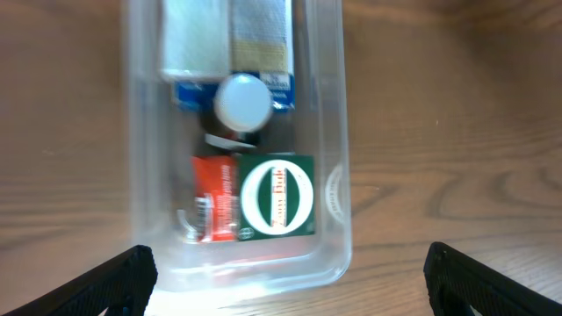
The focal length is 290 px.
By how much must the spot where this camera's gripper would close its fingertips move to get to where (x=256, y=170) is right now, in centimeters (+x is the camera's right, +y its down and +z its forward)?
(-1.9, -2.4, 12.8)

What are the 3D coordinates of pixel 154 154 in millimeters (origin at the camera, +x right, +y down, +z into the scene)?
(-114, -3, 250)

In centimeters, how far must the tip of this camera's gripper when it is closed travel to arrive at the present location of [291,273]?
19.6

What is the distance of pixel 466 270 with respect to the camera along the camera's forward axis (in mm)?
71

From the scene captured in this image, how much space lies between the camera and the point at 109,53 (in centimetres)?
24.5

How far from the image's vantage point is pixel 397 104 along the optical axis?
0.312 meters

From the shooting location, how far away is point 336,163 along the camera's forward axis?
29.2cm

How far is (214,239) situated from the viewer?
22.2 cm

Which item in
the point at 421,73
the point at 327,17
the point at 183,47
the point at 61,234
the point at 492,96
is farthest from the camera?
the point at 492,96

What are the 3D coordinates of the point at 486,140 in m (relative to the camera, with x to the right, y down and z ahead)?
(0.244, -0.022, 0.340)

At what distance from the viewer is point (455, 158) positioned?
328 mm

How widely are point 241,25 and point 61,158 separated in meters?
0.186

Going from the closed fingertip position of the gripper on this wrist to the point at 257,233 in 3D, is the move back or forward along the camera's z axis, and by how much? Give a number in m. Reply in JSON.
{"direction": "forward", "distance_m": 0.128}

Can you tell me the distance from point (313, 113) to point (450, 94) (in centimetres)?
17.3

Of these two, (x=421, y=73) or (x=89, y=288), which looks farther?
(x=421, y=73)

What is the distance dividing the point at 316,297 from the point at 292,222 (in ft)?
0.339

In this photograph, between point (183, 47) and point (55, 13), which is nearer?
point (183, 47)

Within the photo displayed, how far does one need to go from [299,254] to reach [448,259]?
212 mm

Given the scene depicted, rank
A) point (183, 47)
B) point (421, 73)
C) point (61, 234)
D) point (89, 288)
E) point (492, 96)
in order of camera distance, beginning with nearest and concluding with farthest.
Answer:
1. point (89, 288)
2. point (183, 47)
3. point (61, 234)
4. point (421, 73)
5. point (492, 96)

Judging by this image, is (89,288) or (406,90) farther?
(406,90)

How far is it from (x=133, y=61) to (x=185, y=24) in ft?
0.253

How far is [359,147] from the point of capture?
0.982 ft

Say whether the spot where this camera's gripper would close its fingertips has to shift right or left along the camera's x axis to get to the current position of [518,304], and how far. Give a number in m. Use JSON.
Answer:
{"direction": "right", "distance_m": 0.049}

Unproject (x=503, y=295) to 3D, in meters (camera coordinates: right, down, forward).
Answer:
(0.048, 0.030, 0.061)

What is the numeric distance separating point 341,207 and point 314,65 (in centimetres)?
14.8

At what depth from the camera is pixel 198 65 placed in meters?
0.206

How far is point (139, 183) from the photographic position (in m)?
0.247
